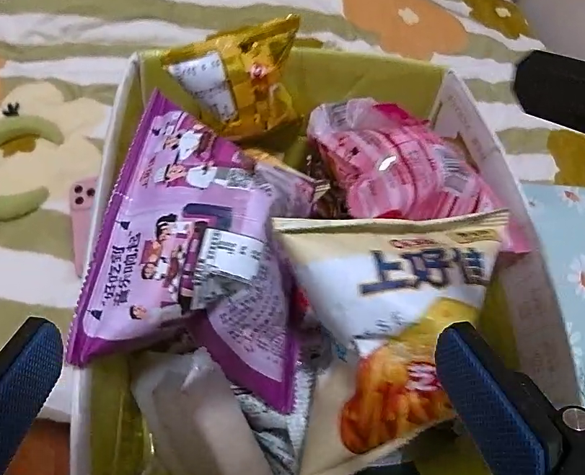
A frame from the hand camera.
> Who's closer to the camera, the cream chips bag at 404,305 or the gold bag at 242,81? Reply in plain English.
The cream chips bag sits closer.
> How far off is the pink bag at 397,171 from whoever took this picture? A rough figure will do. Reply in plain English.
Looks like 227 mm.
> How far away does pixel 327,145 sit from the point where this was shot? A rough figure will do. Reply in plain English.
Pixel 327,145 sits about 275 mm away.
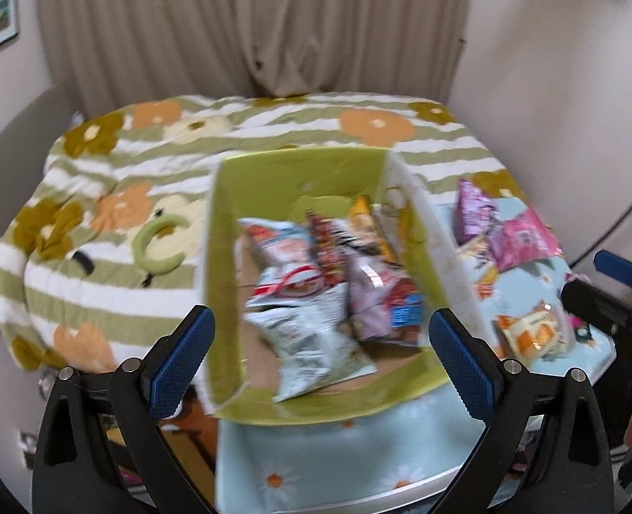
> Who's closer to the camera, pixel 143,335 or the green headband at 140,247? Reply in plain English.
Pixel 143,335 sits closer.
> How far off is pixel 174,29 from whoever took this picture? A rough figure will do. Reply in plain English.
Looks like 679 mm.
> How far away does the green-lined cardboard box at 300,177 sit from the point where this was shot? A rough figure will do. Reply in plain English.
The green-lined cardboard box at 300,177 sits about 353 mm away.
